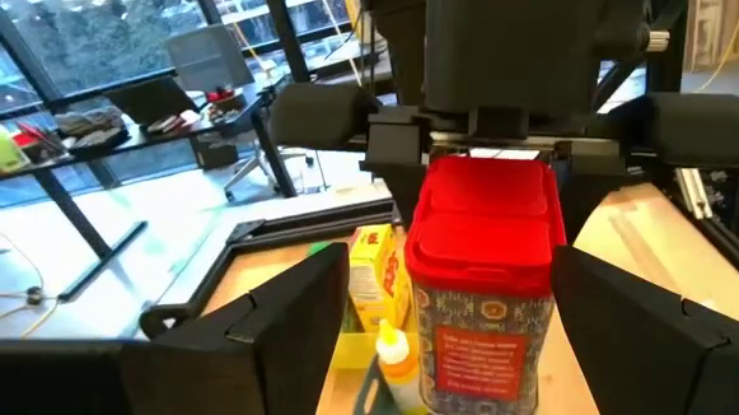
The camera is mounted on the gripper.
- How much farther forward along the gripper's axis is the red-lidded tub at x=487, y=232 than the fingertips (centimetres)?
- 1.3 cm
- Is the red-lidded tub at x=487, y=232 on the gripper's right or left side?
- right
